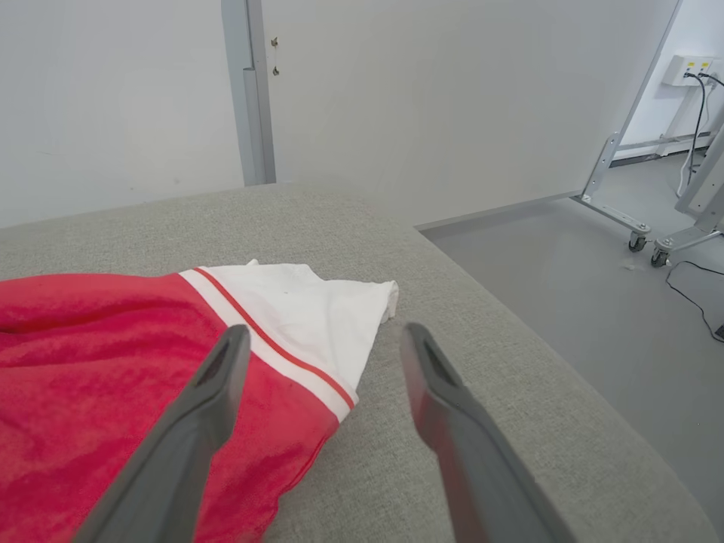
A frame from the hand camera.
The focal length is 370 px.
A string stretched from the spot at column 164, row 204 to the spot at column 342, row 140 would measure 397 mm.
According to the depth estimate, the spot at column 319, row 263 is 307 mm from the camera.
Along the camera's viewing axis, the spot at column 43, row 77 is 384 mm out.
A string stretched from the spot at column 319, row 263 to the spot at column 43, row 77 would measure 411 mm.
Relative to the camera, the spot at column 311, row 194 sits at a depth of 419 mm.
